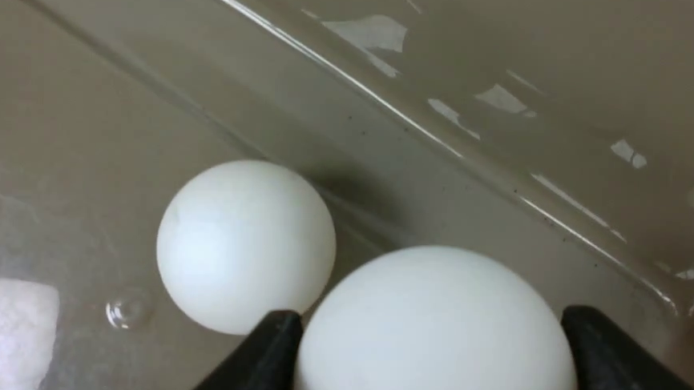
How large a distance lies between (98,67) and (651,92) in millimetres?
141

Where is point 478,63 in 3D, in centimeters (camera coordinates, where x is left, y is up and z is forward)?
(-2.9, 2.9, 15.9)

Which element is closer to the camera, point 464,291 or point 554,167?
point 464,291

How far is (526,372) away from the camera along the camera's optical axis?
9.3 centimetres

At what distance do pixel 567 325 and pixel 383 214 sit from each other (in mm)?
88

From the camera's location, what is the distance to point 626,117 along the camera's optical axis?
142 mm

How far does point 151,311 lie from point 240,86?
0.062 m

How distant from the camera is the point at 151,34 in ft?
0.659

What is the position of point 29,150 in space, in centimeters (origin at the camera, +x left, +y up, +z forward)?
(8.2, 1.2, 19.6)

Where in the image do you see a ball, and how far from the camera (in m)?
[435, 355], 0.092 m

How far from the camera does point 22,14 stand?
203 millimetres

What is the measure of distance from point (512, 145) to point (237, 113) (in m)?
0.073

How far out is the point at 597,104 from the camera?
0.473ft

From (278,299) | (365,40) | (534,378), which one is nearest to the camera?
(534,378)

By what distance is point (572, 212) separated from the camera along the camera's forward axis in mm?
186

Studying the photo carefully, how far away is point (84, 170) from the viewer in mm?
195

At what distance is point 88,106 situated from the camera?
19.8 centimetres
